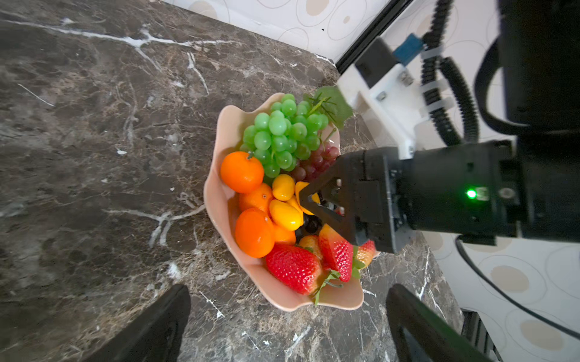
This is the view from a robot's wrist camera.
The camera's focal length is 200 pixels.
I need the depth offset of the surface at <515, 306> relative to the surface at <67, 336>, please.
approximately 12.4 in
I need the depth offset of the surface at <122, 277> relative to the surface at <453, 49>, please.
approximately -11.6 in
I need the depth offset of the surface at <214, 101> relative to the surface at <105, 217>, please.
approximately 4.6 in
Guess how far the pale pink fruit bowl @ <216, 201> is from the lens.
approximately 7.0 in
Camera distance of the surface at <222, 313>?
approximately 7.8 in
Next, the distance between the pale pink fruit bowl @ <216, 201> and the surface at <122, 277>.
approximately 3.8 in
